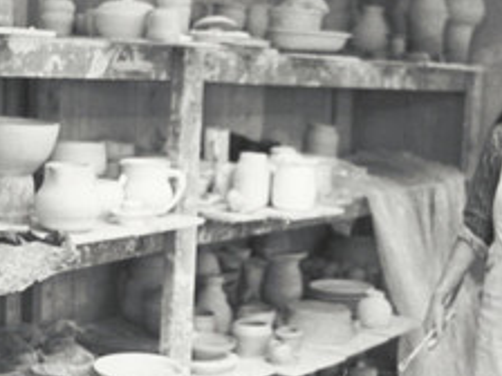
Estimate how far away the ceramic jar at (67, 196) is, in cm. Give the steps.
Opposite edges: (67, 162), (67, 232)
True span ≈ 15.1 cm
Apparent span = 232 - 162 = 70 px
Focal length ≈ 1140 px
Distance from the camera = focal length * true span / apparent span = 1140 * 15.1 / 70 = 245.9 cm
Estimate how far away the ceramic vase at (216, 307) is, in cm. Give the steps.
Opposite edges: (209, 276), (223, 333)
True span ≈ 18.2 cm
Apparent span = sqrt((223 - 209)^2 + (333 - 276)^2) = 59 px
Distance from the camera = focal length * true span / apparent span = 1140 * 18.2 / 59 = 351.7 cm
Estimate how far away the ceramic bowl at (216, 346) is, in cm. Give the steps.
Opposite edges: (192, 346), (234, 346)
True span ≈ 11.9 cm
Apparent span = 234 - 192 = 42 px
Distance from the camera = focal length * true span / apparent span = 1140 * 11.9 / 42 = 323.0 cm
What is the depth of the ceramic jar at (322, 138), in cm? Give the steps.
Opposite edges: (304, 140), (340, 140)
True span ≈ 12.5 cm
Apparent span = 340 - 304 = 36 px
Distance from the camera = focal length * true span / apparent span = 1140 * 12.5 / 36 = 395.8 cm
